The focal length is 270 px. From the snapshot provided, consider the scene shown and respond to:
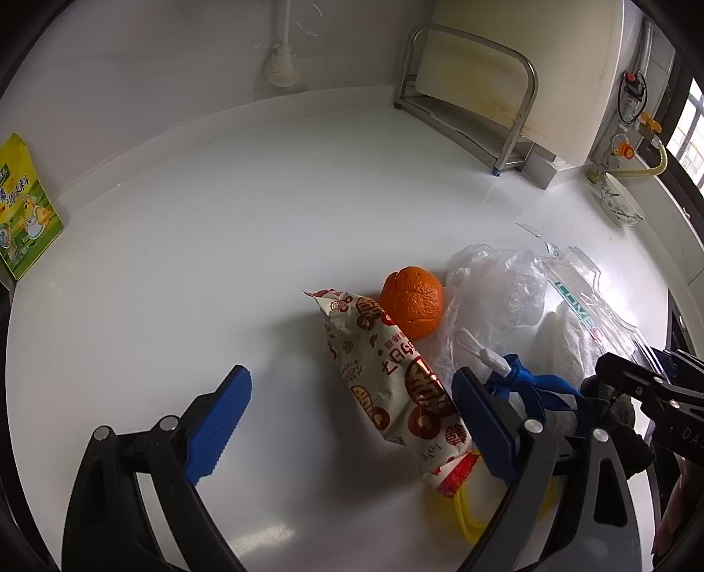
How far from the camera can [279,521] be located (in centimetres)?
10.1

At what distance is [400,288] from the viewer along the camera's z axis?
13.9 cm

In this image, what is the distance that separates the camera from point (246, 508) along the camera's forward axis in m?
0.102

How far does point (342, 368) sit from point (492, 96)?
1.130ft

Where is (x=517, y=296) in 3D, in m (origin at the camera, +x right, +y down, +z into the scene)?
(0.091, 0.001, 0.129)

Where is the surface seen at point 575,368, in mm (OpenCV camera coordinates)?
(153, 50, 132)

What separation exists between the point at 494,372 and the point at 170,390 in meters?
0.187

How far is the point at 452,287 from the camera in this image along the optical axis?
0.152 m

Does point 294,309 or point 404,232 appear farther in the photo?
point 404,232

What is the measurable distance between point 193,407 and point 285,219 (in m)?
0.164

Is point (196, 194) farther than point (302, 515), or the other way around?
point (196, 194)

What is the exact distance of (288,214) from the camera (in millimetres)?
209

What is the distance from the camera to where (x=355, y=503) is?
0.111m

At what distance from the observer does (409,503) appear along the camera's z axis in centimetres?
11.3

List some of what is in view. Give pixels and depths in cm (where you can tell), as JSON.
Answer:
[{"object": "white counter", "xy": [198, 247], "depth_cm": 18.4}, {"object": "green-yellow pouch", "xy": [27, 207]}, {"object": "red-patterned snack wrapper", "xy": [392, 374], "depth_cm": 11.3}, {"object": "yellow ring", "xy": [471, 519]}]

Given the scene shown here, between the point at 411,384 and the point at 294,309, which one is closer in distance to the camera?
the point at 411,384

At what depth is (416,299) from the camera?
0.444 feet

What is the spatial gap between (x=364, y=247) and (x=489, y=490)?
0.622 ft
